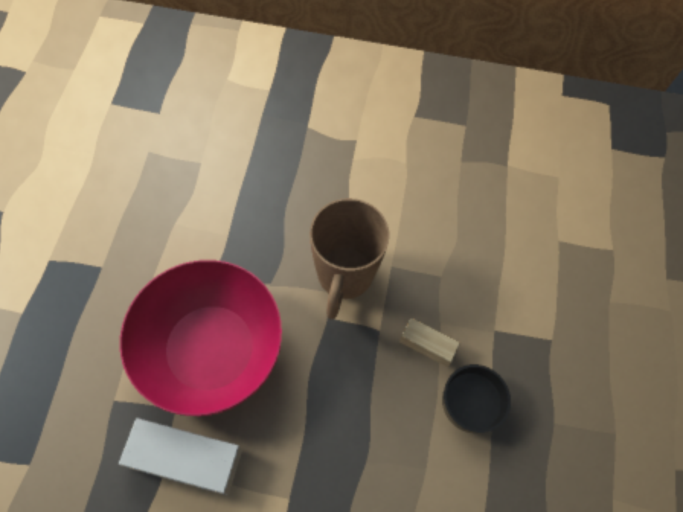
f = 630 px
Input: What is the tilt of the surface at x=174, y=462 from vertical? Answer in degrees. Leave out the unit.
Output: 90
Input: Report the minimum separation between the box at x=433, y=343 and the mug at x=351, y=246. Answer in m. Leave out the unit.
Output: 0.052
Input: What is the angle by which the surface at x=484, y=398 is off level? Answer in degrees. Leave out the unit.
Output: 0
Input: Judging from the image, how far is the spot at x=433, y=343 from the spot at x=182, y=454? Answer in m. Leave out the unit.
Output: 0.248
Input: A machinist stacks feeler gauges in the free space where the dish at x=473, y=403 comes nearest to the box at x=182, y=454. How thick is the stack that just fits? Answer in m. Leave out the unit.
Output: 0.188
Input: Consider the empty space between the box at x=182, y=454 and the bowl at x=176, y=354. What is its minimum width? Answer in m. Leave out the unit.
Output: 0.013
